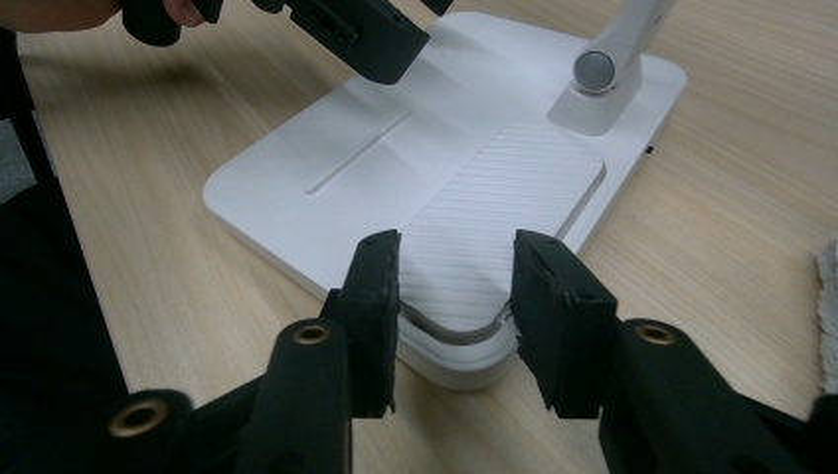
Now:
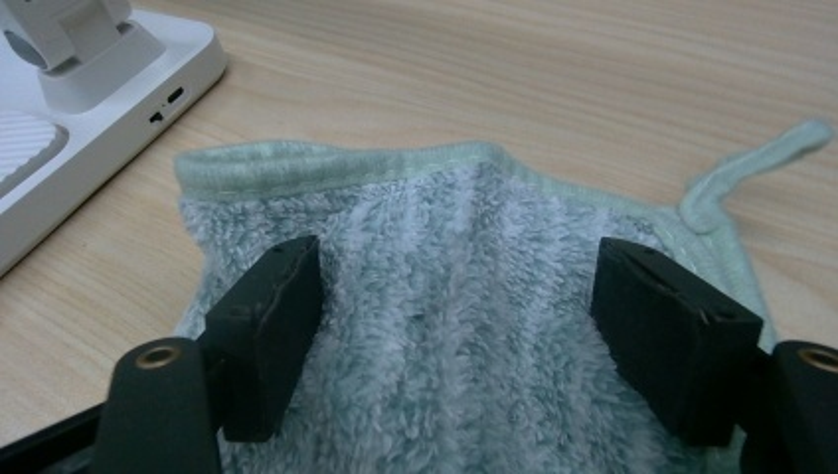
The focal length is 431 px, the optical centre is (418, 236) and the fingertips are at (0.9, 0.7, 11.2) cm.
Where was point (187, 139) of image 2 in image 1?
[676, 161]
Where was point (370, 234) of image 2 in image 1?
out of view
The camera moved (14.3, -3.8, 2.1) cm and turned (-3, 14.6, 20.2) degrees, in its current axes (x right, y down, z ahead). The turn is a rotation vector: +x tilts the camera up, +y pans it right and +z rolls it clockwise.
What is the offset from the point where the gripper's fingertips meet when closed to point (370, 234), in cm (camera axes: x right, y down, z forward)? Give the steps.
Match in image 1: out of view, so can't triangulate
Estimated depth ≈ 11.9 cm
Right of the camera = (x - centre x) × depth / focal length = (370 - 418) × 11.9 / 431 = -1.3 cm
Down from the camera = (y - centre y) × depth / focal length = (234 - 236) × 11.9 / 431 = -0.1 cm
Offset = (right, down, depth) - fingertips = (-1.3, -0.1, 11.9) - (0.9, 0.7, 11.2) = (-2.2, -0.8, 0.7) cm
If I closed now, would that point be between the fingertips? maybe
